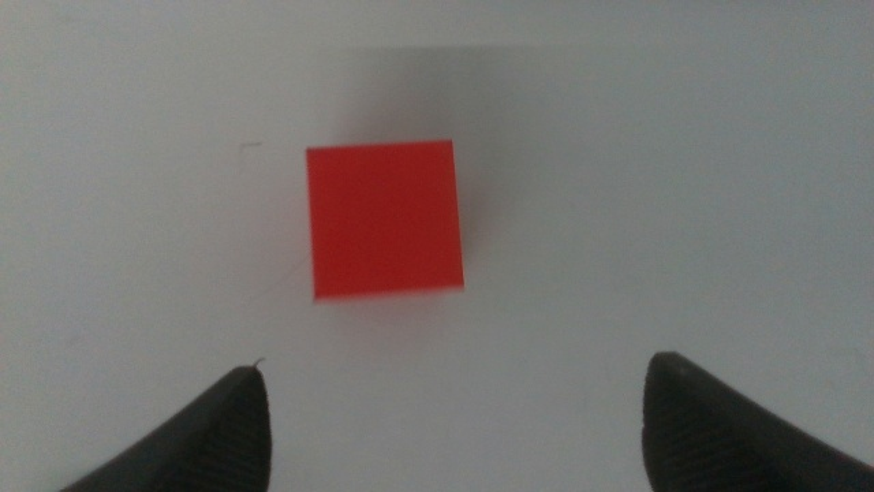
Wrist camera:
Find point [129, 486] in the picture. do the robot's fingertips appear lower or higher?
In the picture, the robot's fingertips appear higher than point [129, 486].
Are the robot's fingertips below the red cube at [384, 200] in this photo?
Yes.
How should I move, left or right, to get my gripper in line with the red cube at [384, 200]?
Should be left.
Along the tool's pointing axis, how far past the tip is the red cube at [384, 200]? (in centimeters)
Roughly 9.5 centimeters.
